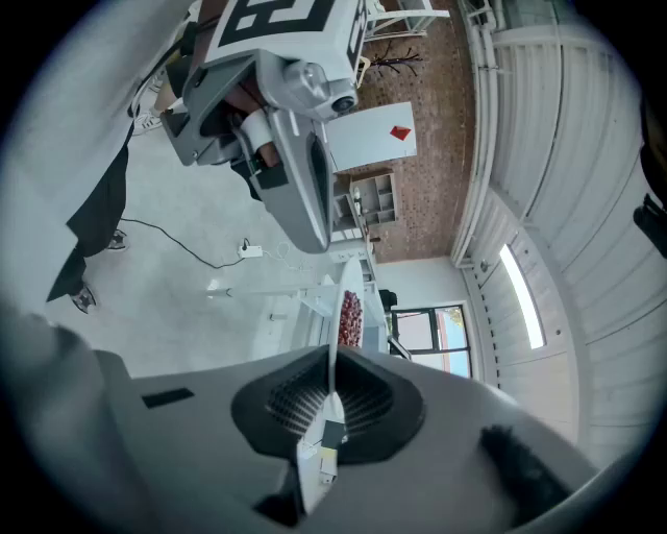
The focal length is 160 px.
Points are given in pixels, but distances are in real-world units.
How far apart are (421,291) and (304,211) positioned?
3.53m

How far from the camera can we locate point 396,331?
10.052 ft

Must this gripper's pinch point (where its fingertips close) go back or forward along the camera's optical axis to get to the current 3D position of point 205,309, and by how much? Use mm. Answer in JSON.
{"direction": "forward", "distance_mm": 705}

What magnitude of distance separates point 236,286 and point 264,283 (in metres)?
0.29

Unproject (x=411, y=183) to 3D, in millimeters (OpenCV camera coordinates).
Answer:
(1135, -1239, 2073)

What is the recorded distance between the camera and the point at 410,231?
280.5 centimetres

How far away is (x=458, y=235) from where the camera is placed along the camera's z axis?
2599 millimetres

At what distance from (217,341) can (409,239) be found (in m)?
3.28

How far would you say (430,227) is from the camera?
2.67 metres

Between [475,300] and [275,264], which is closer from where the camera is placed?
[275,264]

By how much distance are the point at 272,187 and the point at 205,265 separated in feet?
3.66

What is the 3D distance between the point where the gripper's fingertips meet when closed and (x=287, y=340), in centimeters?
73.1

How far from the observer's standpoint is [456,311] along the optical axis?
9.119 feet

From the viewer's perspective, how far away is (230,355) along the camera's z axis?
35.36 inches

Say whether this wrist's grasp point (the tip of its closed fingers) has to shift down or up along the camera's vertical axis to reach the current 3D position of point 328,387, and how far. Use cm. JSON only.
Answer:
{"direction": "down", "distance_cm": 2.8}

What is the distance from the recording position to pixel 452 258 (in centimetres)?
296.7

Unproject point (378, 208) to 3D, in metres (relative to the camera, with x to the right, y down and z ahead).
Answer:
(0.724, -0.960, 2.489)

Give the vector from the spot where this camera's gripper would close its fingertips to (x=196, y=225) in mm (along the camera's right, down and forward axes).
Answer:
(-885, -309, 696)

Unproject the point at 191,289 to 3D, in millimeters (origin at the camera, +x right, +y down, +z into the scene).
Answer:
(-861, 142, 742)

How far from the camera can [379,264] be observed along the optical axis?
374.2cm

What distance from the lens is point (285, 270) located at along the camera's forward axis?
5.388 feet

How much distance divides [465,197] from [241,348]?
11.463 ft

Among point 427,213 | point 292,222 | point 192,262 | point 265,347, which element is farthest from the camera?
point 427,213

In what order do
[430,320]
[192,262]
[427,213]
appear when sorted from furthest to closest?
[430,320] > [427,213] > [192,262]

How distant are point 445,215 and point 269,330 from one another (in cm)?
313.7

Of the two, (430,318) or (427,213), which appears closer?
(427,213)

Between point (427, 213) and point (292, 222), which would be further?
point (427, 213)
